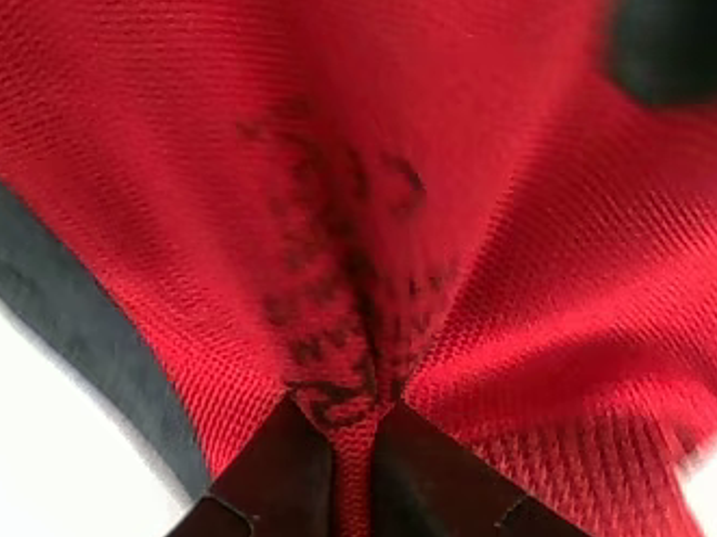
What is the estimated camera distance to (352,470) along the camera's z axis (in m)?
0.09

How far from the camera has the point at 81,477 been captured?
0.15 meters

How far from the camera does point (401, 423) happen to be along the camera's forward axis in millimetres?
92

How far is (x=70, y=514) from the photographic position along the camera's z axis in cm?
15.0

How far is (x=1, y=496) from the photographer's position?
0.14 meters

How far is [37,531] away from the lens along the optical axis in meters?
0.15

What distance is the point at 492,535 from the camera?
6.7cm
